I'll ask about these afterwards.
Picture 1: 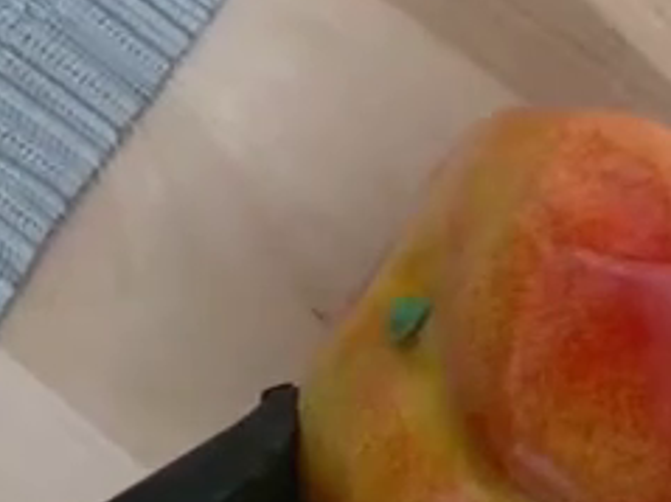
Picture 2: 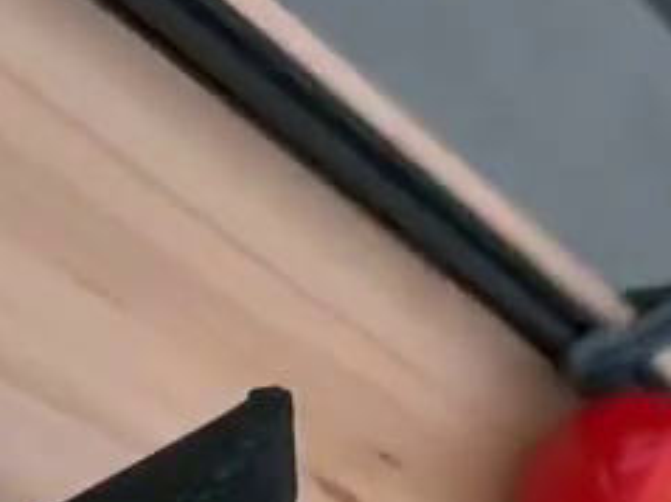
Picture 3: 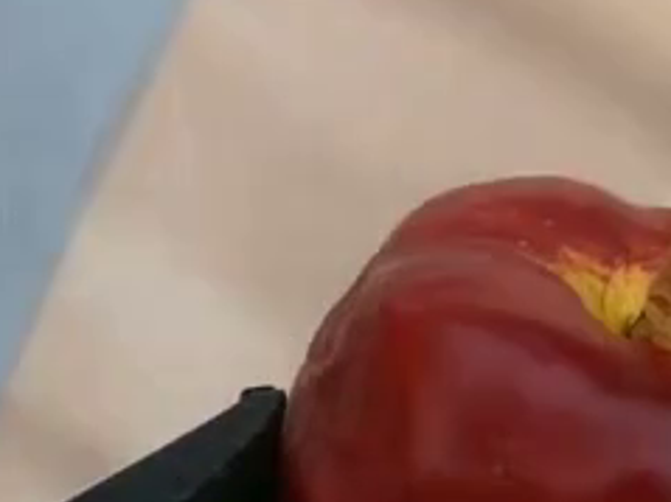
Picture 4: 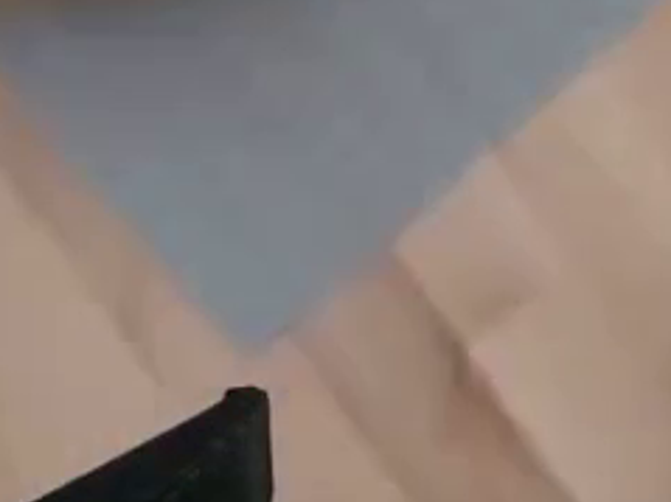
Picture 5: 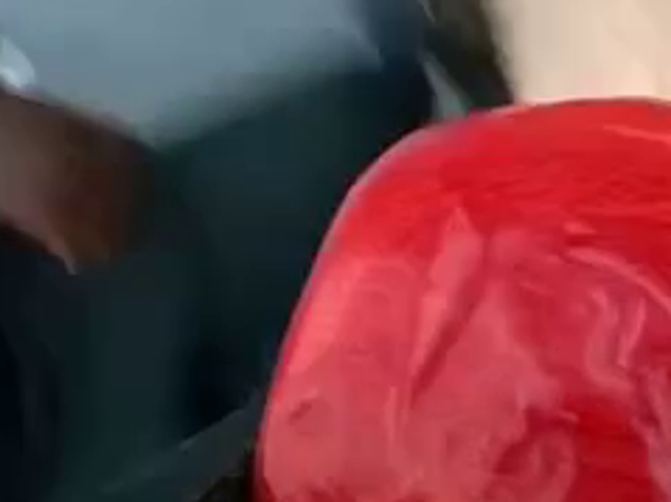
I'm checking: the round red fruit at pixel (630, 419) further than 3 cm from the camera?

yes

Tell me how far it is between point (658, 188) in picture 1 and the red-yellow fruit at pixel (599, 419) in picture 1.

about 2 cm

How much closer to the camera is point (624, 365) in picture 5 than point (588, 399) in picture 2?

26 cm

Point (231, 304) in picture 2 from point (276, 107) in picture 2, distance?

about 7 cm

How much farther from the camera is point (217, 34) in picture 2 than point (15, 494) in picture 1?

16 cm

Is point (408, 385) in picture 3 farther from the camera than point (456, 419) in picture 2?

no

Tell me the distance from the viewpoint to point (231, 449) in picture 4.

about 9 cm

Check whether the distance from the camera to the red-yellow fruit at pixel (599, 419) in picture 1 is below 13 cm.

yes

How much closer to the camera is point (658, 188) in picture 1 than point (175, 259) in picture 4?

24 cm

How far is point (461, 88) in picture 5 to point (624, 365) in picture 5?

about 28 cm

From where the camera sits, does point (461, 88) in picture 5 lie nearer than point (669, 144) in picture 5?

no

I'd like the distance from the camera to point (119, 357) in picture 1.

about 14 cm

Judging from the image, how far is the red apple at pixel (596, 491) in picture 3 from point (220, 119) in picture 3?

about 15 cm

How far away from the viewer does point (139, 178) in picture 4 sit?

about 32 cm

